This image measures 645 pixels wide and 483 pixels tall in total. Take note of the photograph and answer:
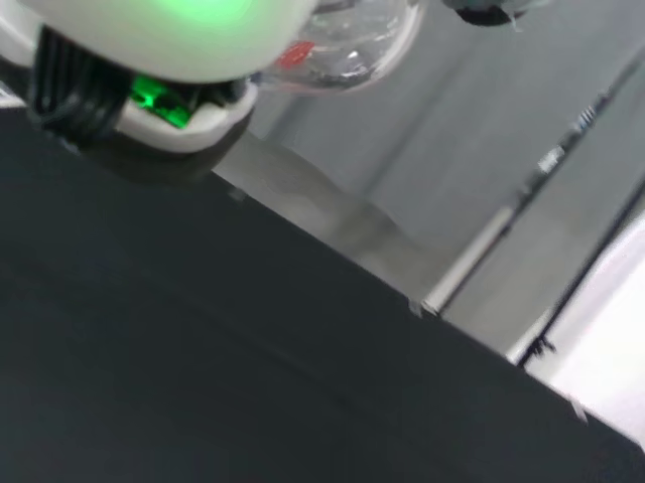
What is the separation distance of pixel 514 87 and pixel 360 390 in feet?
2.468

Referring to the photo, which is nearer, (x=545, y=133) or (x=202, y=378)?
(x=202, y=378)

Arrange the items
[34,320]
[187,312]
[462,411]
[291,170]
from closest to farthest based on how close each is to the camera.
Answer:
[34,320] → [187,312] → [462,411] → [291,170]

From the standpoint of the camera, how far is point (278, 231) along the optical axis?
79.0 cm

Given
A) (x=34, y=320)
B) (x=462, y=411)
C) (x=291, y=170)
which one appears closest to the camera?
(x=34, y=320)

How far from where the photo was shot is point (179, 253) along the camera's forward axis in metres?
0.612

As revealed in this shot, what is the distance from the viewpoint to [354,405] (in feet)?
1.848

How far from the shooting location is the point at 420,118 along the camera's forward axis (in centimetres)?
109.2

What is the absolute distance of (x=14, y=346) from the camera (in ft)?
1.320

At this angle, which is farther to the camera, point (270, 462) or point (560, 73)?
point (560, 73)

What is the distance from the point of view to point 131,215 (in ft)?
2.032

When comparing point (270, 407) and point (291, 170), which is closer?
point (270, 407)

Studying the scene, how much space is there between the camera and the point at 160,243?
23.90 inches

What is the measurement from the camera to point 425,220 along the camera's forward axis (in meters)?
1.136

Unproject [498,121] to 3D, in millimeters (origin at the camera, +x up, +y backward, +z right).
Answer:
(222, -1130, 316)

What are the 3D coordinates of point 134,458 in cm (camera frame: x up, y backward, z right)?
(-13.3, -38.2, -11.7)

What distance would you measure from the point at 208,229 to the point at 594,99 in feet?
2.726

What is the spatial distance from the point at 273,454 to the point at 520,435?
0.360 meters

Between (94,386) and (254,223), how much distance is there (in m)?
0.383

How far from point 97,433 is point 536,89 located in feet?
3.291

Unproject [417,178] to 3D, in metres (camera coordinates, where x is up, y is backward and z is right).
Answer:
(0.116, -1.112, 0.167)

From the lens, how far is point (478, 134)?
3.692 ft
